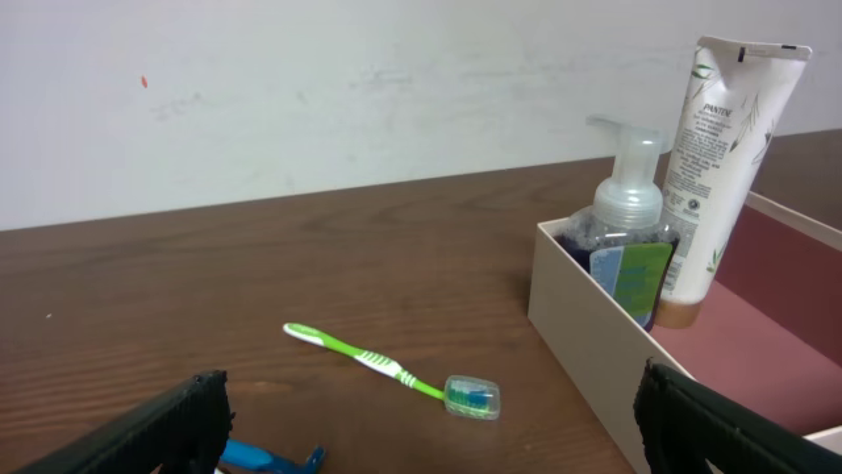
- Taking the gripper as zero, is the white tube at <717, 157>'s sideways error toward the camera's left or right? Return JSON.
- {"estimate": "right"}
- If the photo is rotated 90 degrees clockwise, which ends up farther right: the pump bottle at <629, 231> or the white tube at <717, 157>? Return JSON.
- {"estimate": "the white tube"}
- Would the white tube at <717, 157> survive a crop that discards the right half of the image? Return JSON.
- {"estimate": "no"}
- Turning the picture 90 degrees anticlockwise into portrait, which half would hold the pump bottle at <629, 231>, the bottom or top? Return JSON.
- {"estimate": "top"}
